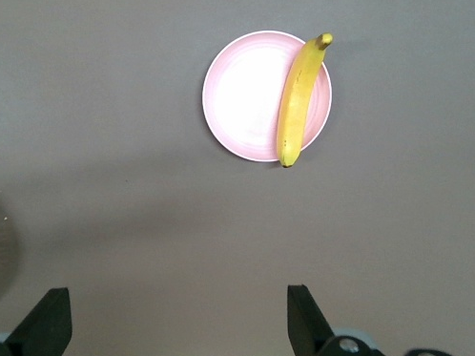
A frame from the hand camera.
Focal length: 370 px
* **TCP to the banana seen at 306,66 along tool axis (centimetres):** 38
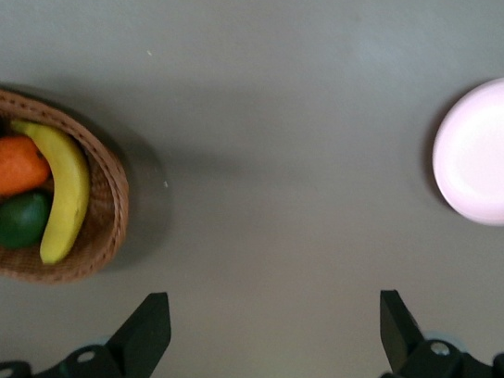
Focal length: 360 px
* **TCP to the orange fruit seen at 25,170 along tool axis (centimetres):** 28
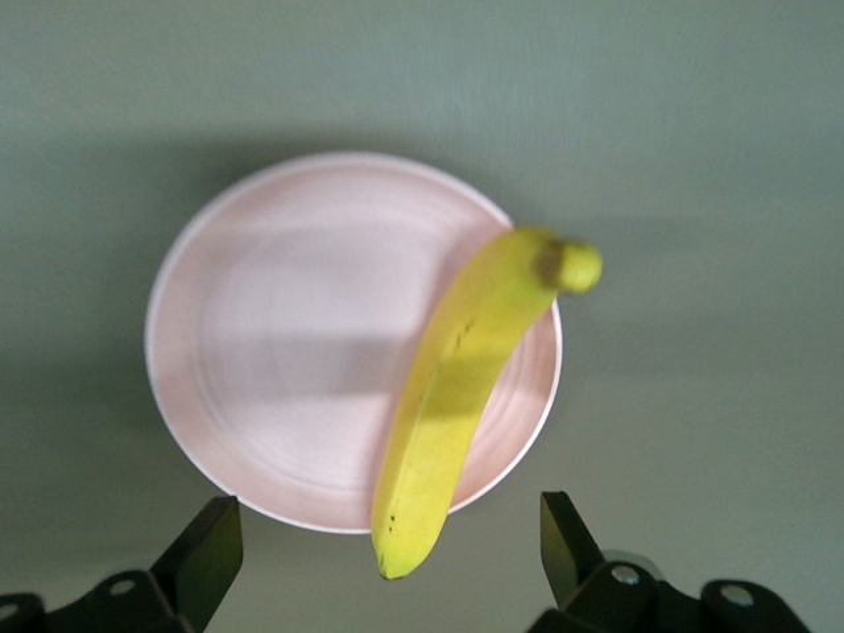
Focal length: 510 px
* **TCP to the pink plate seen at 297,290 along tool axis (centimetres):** 9
